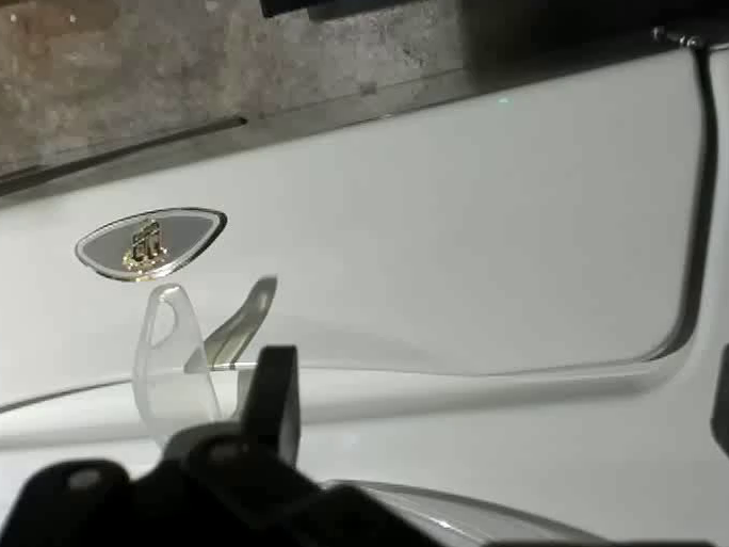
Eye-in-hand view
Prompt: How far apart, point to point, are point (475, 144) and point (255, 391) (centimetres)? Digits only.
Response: 25.5

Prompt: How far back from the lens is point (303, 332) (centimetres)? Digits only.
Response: 37.6

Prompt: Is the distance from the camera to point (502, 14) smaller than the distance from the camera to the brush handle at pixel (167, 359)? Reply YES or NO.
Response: NO

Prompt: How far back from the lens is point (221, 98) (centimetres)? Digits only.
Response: 131.4

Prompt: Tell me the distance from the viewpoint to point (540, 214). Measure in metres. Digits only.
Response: 0.349

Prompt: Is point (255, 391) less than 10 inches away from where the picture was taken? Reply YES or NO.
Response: YES

